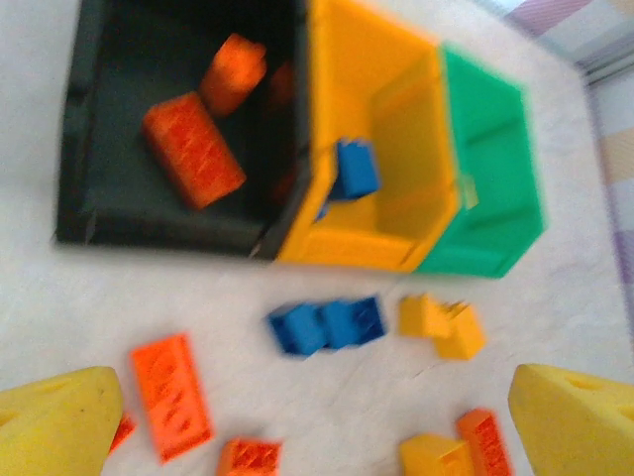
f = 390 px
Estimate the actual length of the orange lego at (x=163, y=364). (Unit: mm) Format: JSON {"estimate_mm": 63}
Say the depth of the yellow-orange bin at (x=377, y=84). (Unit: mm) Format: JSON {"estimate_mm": 341}
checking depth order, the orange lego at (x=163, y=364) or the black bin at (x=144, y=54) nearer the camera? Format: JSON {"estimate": "orange lego"}
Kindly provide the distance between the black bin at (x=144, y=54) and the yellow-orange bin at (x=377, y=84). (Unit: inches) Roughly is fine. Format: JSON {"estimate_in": 7}
